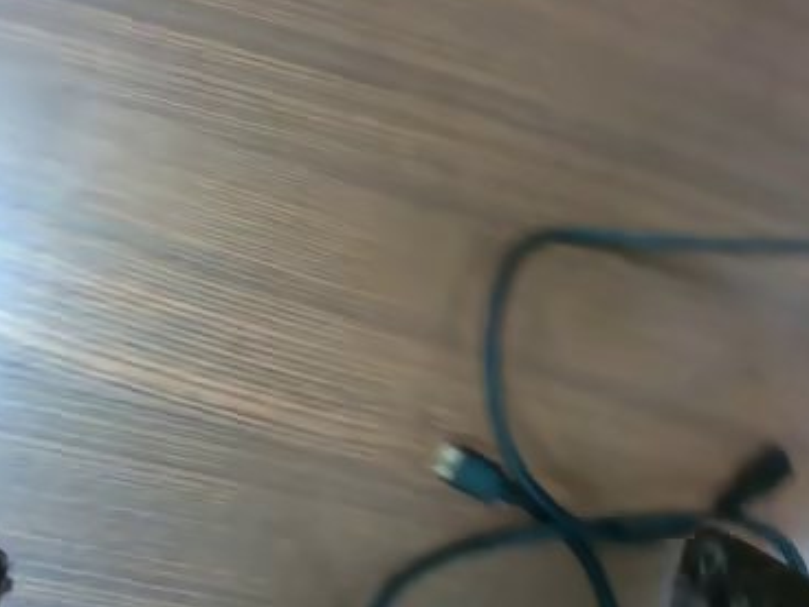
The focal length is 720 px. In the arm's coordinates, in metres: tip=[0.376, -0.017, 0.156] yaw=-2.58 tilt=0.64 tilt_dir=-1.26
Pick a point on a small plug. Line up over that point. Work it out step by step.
Small plug: pixel (467, 469)
Spot straight below the gripper: (255, 469)
Offset right in the image ~ 0.080 m
Offset up in the image ~ 0.000 m
Image right, in the arm's axes = (cos(yaw), sin(yaw)) = (cos(-2.58), sin(-2.58)) = (-0.846, -0.533)
Image up, in the arm's axes = (-sin(yaw), cos(yaw)) = (0.533, -0.846)
Move = offset right * image right + offset up * image up = 0.080 * (-0.846, -0.533) + 0.000 * (0.533, -0.846) = (-0.068, -0.043) m
Goal = tip + move = (0.376, -0.017) + (-0.068, -0.043) = (0.308, -0.060) m
Length of the move = sqrt((-0.068)**2 + (-0.043)**2) = 0.080 m
Already lined up (within 0.02 m)? 0.080 >= 0.02, so no
